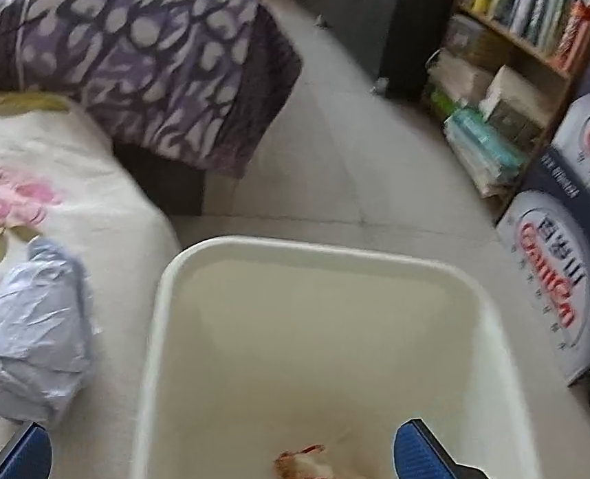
Prompt: Measure the straight-line distance from pixel (x=577, y=411) to pixel (x=368, y=259). Use inches. Return JSON.
Response: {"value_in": 22.4}

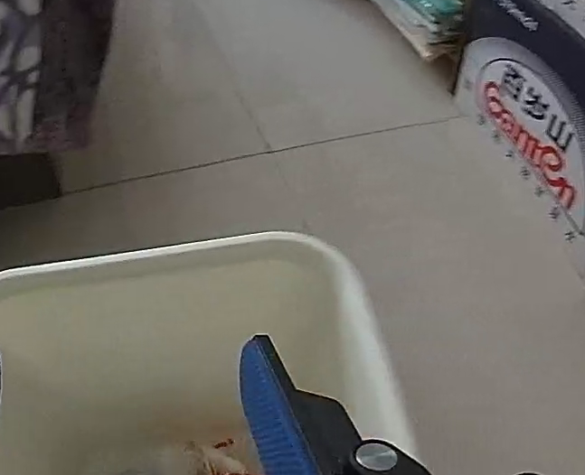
Prompt: Measure the straight-line distance from pixel (x=561, y=236) to pixel (x=191, y=17). Use inches. Return JSON.
Response: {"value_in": 28.5}

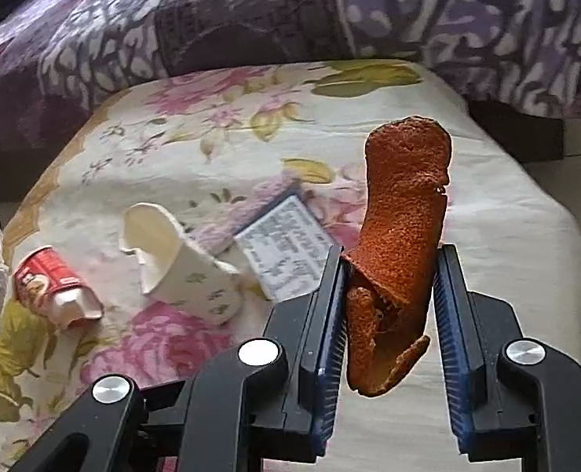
Prompt: Measure the straight-line distance from pixel (x=389, y=137) to pixel (x=63, y=155). Use inches. Return JSON.
Response: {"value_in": 22.9}

